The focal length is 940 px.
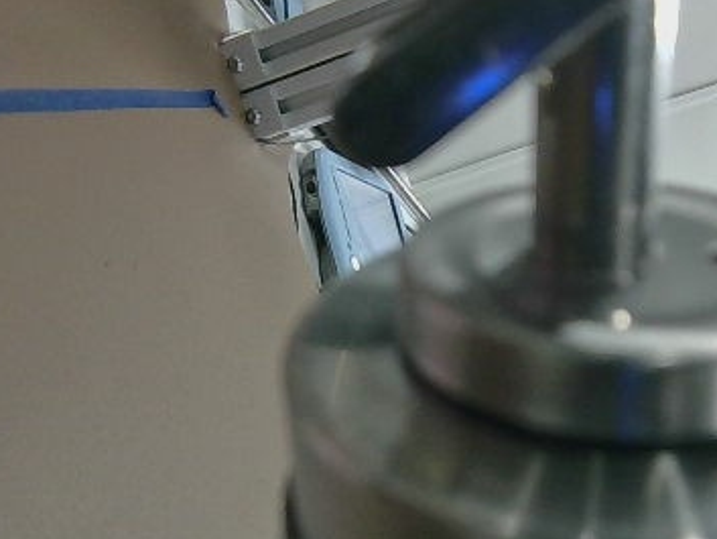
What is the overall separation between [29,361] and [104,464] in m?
0.052

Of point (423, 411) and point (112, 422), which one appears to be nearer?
point (423, 411)

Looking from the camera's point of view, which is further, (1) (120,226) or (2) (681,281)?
(1) (120,226)

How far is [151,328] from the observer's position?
0.445 metres

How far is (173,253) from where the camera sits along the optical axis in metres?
0.483

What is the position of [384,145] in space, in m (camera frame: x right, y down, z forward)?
(0.004, -0.020, 0.155)

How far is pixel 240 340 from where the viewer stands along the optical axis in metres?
0.517

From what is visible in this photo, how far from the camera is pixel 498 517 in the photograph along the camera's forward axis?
0.452ft

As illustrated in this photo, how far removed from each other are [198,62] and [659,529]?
18.94 inches

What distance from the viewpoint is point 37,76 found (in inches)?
16.76

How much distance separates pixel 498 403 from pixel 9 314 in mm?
259

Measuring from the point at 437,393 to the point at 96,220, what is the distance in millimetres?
303

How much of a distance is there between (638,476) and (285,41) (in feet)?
1.552

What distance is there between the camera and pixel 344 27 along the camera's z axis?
564 mm

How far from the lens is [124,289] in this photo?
17.17 inches

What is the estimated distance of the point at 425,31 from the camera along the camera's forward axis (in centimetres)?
14.9

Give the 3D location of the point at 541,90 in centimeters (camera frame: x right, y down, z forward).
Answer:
(3.0, -3.0, 15.6)

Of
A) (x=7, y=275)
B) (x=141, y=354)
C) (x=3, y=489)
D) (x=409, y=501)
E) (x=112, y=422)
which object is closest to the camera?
(x=409, y=501)

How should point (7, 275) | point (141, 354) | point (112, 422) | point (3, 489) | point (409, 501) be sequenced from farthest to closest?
point (141, 354)
point (112, 422)
point (7, 275)
point (3, 489)
point (409, 501)

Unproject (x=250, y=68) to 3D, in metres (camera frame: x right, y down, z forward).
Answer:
(-0.064, -0.121, 0.586)

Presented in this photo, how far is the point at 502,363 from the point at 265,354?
39.6 cm

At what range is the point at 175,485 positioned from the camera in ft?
1.388
